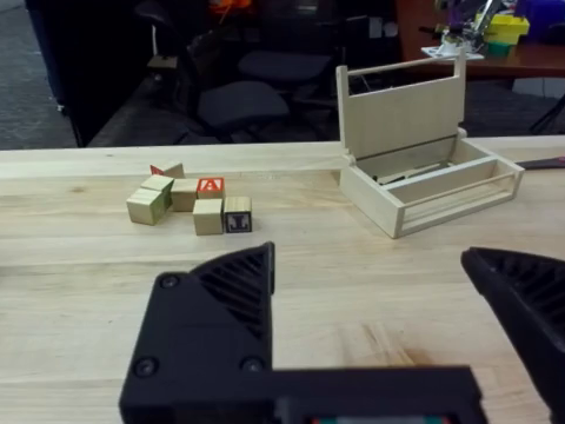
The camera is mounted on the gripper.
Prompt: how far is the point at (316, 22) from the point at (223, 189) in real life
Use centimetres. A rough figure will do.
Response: It's about 187 cm.

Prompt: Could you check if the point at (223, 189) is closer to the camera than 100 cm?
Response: Yes.

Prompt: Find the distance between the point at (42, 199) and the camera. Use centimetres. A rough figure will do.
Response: Somewhere near 53 cm.

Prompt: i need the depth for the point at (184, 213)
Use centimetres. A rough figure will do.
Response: I'd say 50 cm.

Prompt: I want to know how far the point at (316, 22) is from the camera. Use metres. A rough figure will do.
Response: Looks like 2.11 m.

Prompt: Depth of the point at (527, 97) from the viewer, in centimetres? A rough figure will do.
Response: 269 cm.

